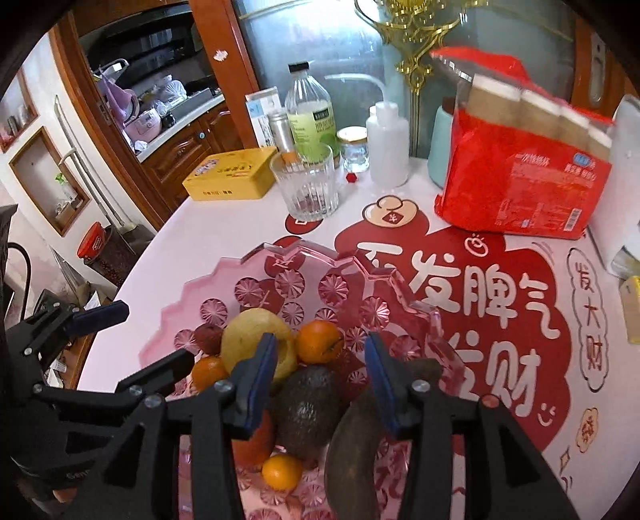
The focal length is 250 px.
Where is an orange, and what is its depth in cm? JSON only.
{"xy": [319, 342], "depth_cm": 18.8}
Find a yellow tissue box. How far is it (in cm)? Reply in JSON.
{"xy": [241, 174], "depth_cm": 36.2}
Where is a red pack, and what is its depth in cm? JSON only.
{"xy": [514, 192], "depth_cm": 20.6}
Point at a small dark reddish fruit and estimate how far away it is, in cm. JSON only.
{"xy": [207, 336], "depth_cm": 19.8}
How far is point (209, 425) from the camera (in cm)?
5.6
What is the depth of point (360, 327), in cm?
20.8
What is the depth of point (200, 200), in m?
0.43
